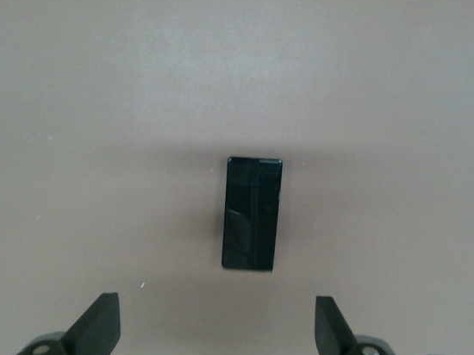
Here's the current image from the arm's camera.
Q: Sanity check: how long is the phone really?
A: 16 cm.
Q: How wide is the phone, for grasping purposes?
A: About 7 cm.
